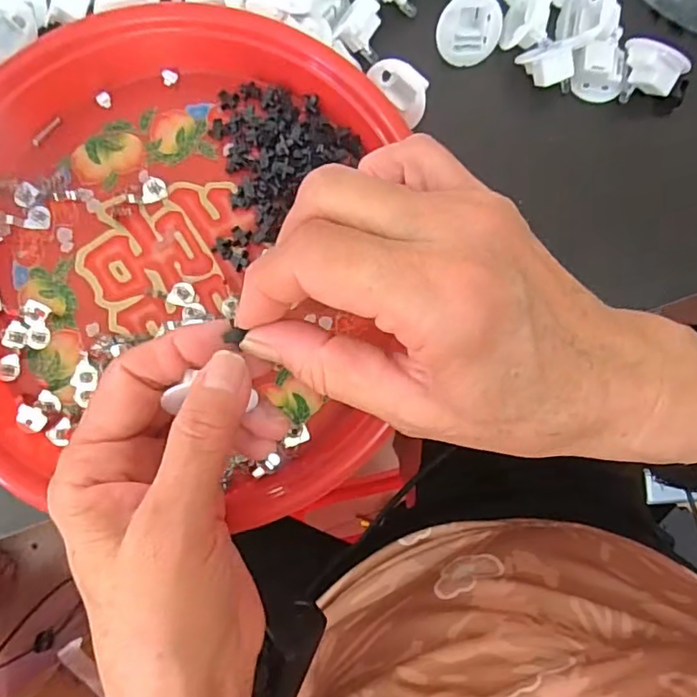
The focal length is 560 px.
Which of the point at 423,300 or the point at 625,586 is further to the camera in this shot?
the point at 625,586

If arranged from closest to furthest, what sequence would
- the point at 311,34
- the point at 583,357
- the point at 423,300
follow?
the point at 423,300 < the point at 583,357 < the point at 311,34

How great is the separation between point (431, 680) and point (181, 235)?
9.66 inches

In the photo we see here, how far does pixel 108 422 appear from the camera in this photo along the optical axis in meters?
0.188

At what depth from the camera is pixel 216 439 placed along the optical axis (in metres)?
0.175

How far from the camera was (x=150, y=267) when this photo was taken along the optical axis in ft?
0.928

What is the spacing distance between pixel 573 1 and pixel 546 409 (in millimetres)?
245

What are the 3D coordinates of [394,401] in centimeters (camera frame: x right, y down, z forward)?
(1.4, 1.6, 17.2)

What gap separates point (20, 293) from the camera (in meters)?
0.283

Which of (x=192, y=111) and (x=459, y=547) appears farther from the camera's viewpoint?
(x=459, y=547)

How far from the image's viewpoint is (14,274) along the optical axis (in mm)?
283

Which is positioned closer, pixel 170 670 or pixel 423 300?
pixel 423 300

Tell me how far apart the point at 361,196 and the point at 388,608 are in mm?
236

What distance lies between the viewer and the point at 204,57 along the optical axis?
29.1 centimetres

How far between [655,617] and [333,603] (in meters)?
0.187

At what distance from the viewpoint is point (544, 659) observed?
250 mm

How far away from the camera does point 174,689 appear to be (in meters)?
0.164

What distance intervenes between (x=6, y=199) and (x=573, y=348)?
274 mm

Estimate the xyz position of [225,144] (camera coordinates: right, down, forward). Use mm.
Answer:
(-61, -102, 287)

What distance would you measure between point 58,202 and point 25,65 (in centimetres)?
6.3

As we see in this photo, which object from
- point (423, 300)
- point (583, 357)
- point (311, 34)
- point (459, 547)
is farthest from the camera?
point (459, 547)

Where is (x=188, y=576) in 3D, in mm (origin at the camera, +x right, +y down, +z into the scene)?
(-47, 67, 164)

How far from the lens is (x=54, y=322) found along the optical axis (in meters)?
0.281
